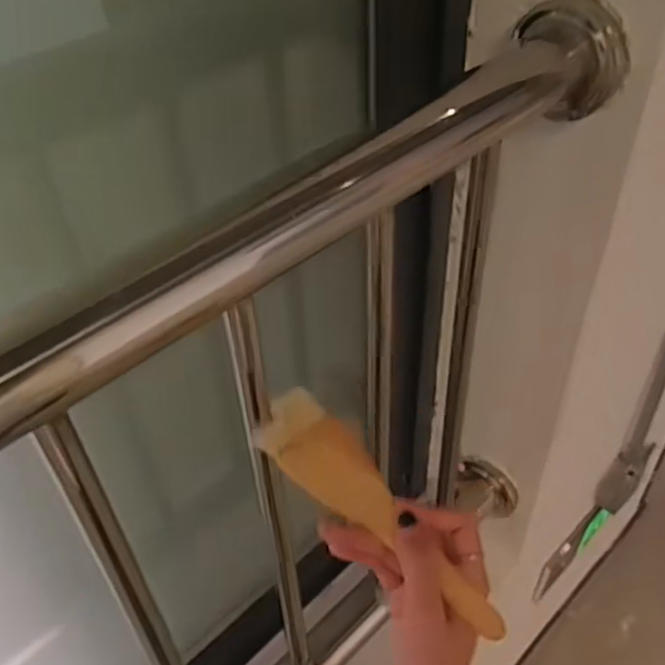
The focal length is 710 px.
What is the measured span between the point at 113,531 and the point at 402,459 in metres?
0.584

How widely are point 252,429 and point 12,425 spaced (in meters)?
0.165

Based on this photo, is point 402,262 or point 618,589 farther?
point 618,589

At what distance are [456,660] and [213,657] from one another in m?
0.561

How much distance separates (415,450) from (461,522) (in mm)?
525

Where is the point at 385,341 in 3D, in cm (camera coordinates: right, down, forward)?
(3.9, 0.6, 52.5)

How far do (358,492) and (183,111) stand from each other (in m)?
0.340

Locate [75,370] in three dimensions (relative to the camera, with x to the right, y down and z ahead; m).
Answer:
(-0.120, 0.018, 0.332)

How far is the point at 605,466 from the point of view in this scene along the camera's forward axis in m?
1.086

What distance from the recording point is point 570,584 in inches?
55.80

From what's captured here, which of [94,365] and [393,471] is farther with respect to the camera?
[393,471]

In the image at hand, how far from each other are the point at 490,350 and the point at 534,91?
35.0 cm

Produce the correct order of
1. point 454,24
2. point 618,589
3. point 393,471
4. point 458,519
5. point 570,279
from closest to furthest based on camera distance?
point 458,519 < point 454,24 < point 570,279 < point 393,471 < point 618,589

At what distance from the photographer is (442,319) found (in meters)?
0.786

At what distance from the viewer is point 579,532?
1.136 m

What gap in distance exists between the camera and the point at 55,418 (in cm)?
33.5

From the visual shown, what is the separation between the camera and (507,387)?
0.779 m

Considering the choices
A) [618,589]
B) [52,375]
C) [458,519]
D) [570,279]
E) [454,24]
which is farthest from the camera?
[618,589]

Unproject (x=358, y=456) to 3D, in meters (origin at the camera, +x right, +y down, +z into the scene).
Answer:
(0.016, 0.078, 0.449)

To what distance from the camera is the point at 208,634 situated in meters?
0.800

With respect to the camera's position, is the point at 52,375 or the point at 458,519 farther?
the point at 458,519

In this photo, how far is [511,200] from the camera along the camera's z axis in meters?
0.627

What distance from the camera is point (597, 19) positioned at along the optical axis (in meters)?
0.500
